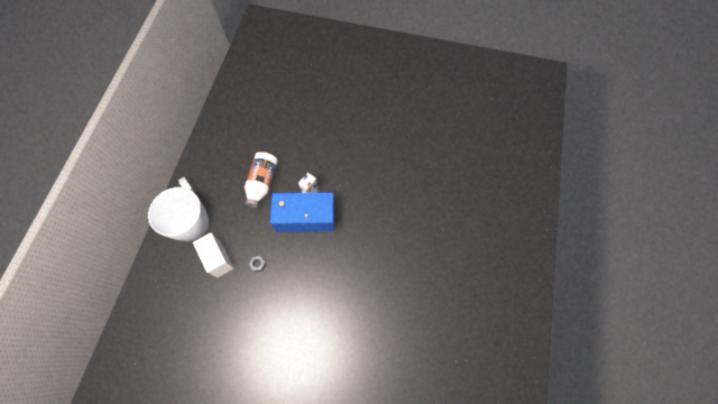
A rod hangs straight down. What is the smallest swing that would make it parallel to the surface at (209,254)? 88 deg
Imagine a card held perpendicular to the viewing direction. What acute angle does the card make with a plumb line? 69 deg
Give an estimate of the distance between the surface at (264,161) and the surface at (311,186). 14.2 centimeters
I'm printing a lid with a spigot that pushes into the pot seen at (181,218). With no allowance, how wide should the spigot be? 11.2 centimeters
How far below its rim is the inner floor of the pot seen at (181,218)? 8.8 centimeters
